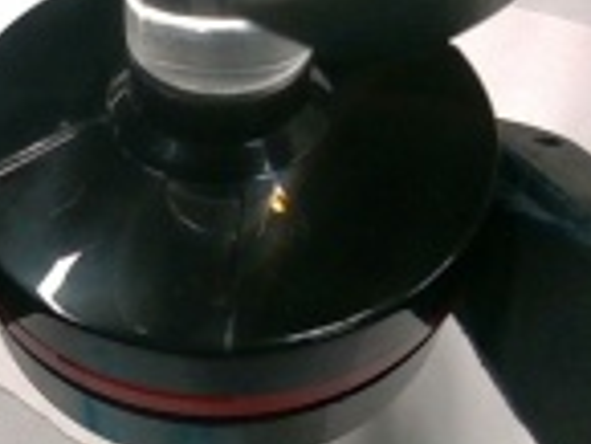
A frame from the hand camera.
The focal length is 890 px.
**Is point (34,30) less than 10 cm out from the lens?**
yes

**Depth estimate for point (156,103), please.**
I'd say 7.1 cm.

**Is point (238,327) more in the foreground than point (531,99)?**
yes

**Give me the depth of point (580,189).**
About 7.6 cm from the camera.

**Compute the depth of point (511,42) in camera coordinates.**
Roughly 16.5 cm.

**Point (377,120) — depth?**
The camera is 8.1 cm from point (377,120).

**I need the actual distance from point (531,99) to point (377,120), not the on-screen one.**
It's about 8.4 cm.

